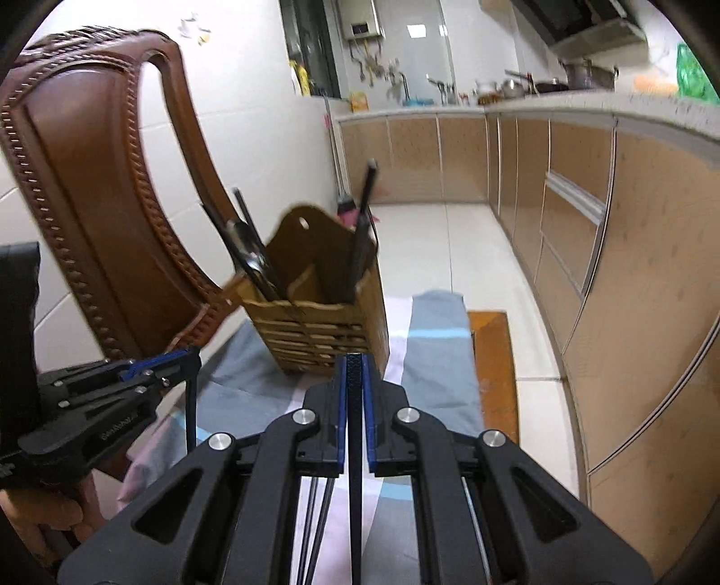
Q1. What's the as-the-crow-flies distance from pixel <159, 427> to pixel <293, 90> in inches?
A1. 64 inches

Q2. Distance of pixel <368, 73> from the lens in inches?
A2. 76 inches

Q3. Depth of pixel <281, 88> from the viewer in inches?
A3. 44 inches

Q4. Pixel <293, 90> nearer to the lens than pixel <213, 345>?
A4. no

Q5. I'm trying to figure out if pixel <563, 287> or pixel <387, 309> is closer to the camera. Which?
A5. pixel <387, 309>

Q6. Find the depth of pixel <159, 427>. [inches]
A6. 10 inches

